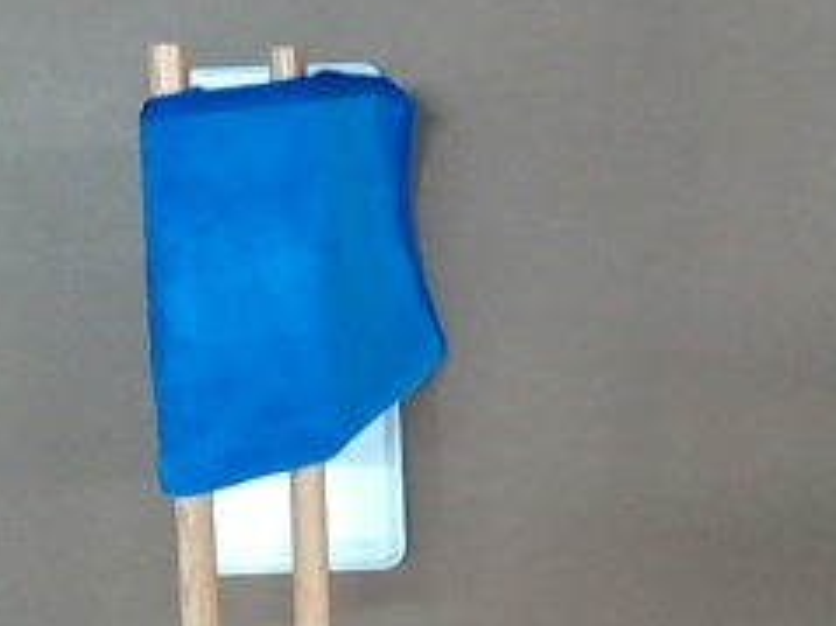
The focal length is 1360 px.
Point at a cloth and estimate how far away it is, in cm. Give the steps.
Location: (295, 323)
Edge pixels: (278, 81), (304, 464)
Size in the image = √((304 − 278)² + (464 − 81)²) = 384 px
True size ≈ 15.3 cm
Distance = focal length × true size / size in the image = 1360 × 15.3 / 384 = 54.2 cm
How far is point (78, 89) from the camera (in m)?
0.638
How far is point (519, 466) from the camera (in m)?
0.662
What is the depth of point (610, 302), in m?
0.655
